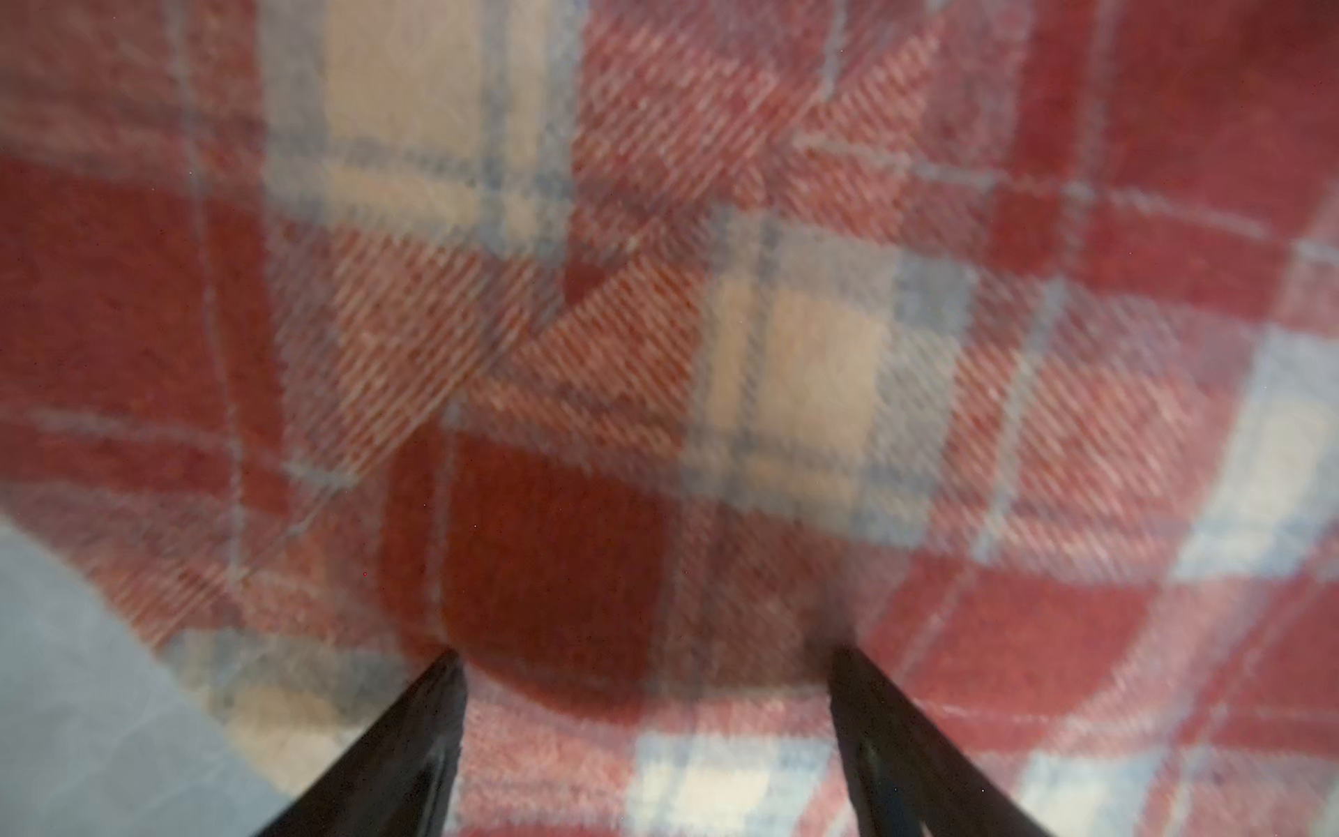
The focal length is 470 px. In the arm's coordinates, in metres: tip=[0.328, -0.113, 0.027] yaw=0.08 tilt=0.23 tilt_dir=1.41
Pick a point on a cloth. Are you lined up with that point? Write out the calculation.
Cloth: at (634, 347)
Where the gripper would land: (649, 681)
Offset right in the picture ~ -0.003 m
Offset up in the picture ~ 0.062 m
Picture right, in the arm's axes = (cos(yaw), sin(yaw)) = (cos(0.08), sin(0.08)) = (0.997, 0.080)
Picture up, in the arm's axes = (-sin(yaw), cos(yaw)) = (-0.080, 0.997)
Move = offset right * picture right + offset up * picture up = -0.003 * (0.997, 0.080) + 0.062 * (-0.080, 0.997) = (-0.008, 0.062) m
Goal = tip + move = (0.328, -0.113) + (-0.008, 0.062) = (0.320, -0.051) m
Length of the move = sqrt((-0.008)**2 + 0.062**2) = 0.063 m
Lined up (within 0.02 m)? 0.063 >= 0.02, so no
